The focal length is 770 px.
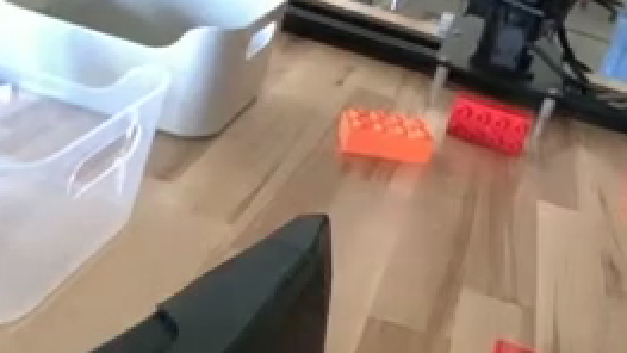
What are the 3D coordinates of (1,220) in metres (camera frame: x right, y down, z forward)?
(-0.114, 0.015, 0.308)

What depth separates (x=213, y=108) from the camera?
1.686 ft

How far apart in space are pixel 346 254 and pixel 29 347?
167 millimetres

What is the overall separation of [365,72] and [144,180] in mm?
292

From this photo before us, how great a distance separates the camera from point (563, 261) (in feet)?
1.539

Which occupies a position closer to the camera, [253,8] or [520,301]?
[520,301]

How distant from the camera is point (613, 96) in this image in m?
0.713

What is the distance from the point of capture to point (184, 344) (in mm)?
71

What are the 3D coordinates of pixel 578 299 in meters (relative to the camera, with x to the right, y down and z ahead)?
(0.153, 0.071, 0.434)

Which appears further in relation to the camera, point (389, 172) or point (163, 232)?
point (389, 172)

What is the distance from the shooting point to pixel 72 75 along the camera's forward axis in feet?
1.676

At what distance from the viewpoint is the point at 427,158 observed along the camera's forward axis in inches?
21.80

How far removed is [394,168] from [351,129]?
4.0 cm

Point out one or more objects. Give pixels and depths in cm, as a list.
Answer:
- table [392,258]: 43.6 cm

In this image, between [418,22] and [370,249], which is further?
[418,22]

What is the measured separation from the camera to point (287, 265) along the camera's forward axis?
0.289 feet

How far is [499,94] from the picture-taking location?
2.313 ft

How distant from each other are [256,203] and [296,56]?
0.266 metres
